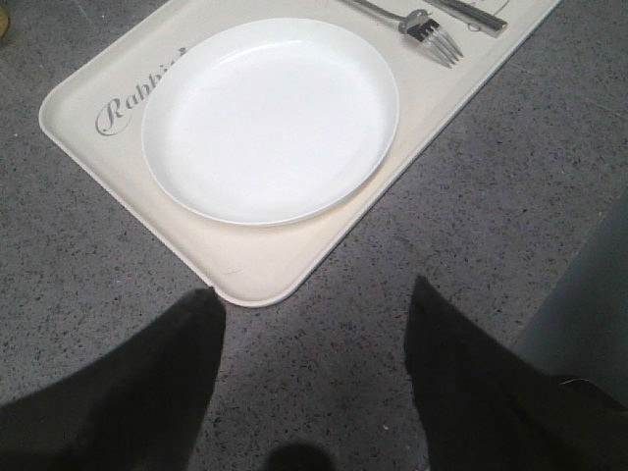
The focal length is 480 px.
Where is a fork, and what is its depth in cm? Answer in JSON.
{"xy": [417, 25], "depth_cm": 37.8}
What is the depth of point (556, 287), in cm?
28.2
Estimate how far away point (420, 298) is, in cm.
11.1
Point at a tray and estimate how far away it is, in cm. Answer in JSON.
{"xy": [253, 265], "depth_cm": 30.8}
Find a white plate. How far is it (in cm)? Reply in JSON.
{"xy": [273, 118], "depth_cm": 36.1}
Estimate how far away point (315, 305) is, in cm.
29.3
